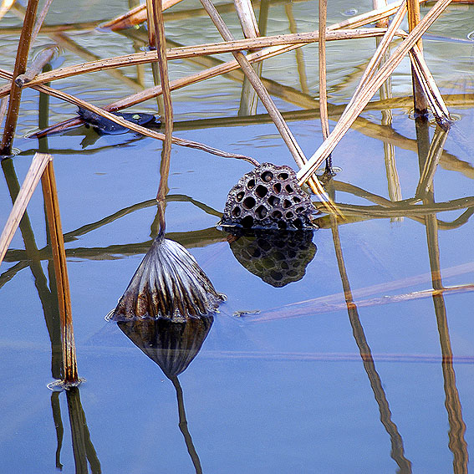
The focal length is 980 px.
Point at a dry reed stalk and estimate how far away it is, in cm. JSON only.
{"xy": [60, 274], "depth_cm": 98.0}
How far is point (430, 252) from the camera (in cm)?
122.4
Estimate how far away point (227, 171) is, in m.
1.457
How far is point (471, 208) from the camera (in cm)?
132.0
